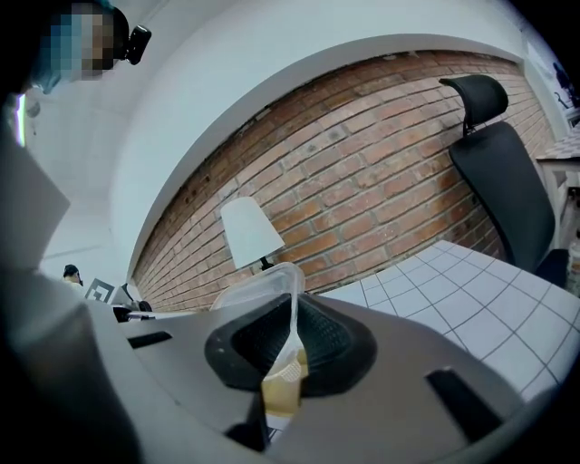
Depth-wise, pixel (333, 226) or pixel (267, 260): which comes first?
Pixel (333, 226)

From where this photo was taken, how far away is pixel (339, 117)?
~37.3 cm

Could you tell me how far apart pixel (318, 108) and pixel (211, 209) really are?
~60.3 cm

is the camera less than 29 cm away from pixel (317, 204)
Nope

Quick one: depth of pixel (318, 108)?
~38.6 cm

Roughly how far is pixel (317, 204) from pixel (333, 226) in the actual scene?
~8.8 cm

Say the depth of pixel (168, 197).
~56.3 cm

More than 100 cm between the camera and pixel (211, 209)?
Nope

